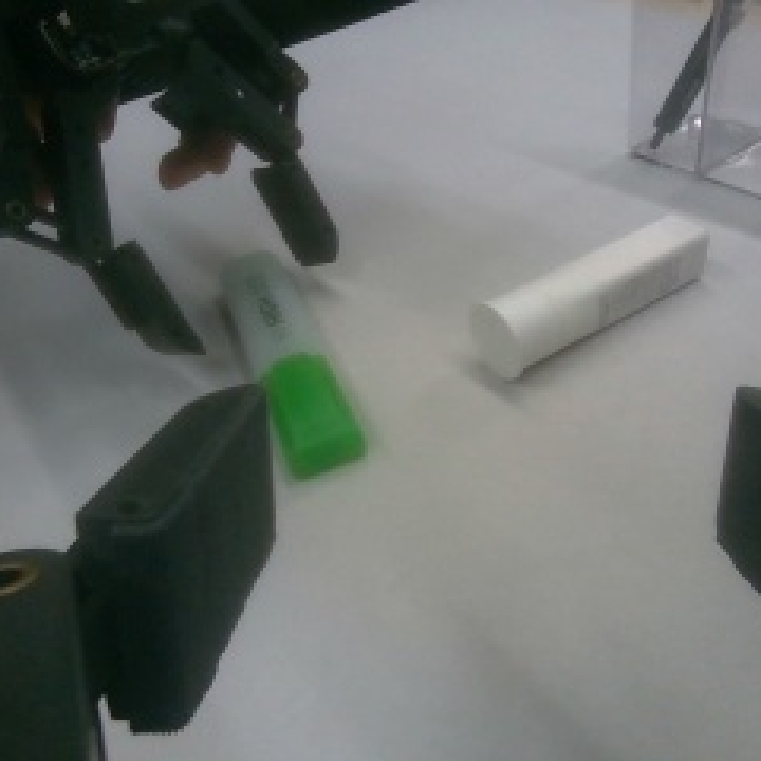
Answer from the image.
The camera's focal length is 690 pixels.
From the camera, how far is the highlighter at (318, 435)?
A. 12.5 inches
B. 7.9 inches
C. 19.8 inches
B
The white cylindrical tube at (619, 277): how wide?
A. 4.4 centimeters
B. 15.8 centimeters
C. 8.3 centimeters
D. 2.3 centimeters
D
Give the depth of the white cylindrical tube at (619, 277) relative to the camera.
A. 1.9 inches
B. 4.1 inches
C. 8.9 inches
C
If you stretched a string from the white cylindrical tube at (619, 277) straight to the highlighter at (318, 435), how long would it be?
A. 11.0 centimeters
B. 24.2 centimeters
A
